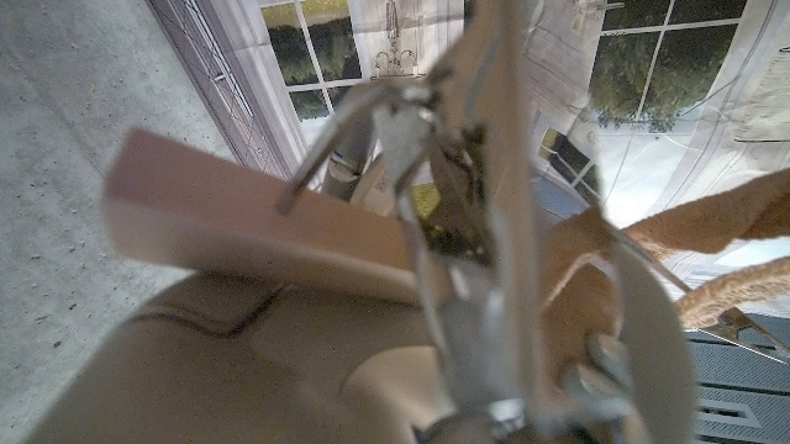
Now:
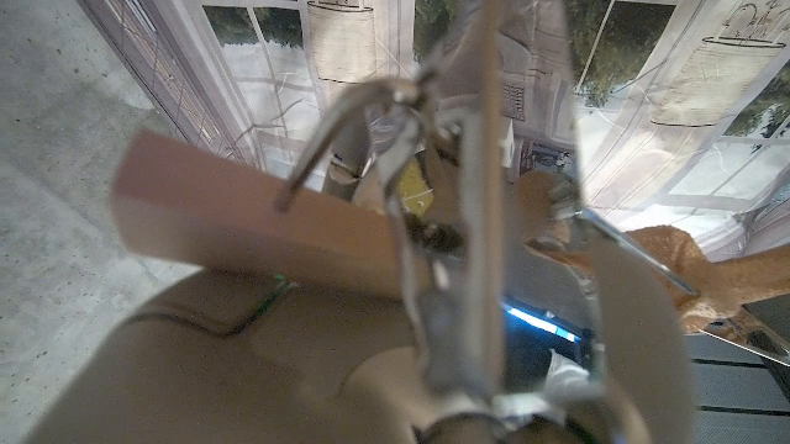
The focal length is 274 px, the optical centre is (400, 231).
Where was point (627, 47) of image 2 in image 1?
[689, 69]
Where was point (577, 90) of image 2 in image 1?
[636, 118]
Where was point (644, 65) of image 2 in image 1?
[713, 85]
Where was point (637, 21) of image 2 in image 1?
[695, 44]
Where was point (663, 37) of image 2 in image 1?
[730, 55]
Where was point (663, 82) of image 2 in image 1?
[740, 98]
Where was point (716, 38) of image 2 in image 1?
out of view
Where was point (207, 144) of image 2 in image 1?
hidden
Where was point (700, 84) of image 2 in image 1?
out of view
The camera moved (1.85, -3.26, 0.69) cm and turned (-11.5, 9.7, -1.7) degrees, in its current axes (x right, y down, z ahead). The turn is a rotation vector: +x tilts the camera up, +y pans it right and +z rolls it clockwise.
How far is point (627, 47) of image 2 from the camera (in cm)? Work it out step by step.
In image 1: (689, 69)
Lens distortion: small, but non-square pixels can throw off triangulation
Depth by eye ≈ 38.9 cm
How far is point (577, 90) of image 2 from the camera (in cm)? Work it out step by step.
In image 1: (636, 118)
Lens distortion: small, but non-square pixels can throw off triangulation
Depth by eye ≈ 42.9 cm
